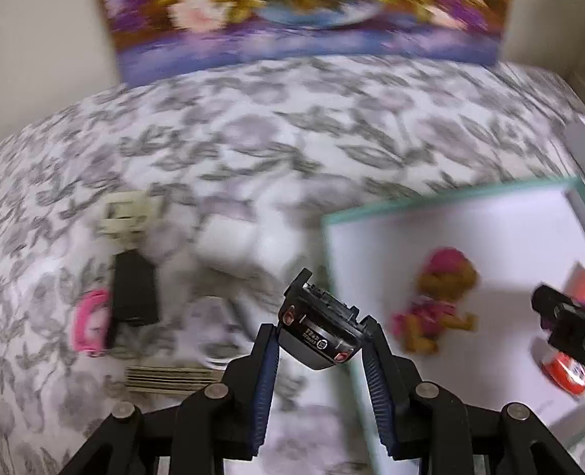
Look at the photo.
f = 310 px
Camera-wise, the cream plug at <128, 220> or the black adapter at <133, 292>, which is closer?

Pretty sure it's the black adapter.

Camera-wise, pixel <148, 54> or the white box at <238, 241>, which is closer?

Pretty sure it's the white box at <238, 241>.

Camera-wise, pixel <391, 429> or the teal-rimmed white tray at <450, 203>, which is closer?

Pretty sure it's pixel <391, 429>.

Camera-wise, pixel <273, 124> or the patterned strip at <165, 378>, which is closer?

Pretty sure it's the patterned strip at <165, 378>.

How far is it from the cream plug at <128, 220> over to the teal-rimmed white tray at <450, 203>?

Roughly 281mm in a straight line.

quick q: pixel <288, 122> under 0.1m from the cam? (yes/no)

No

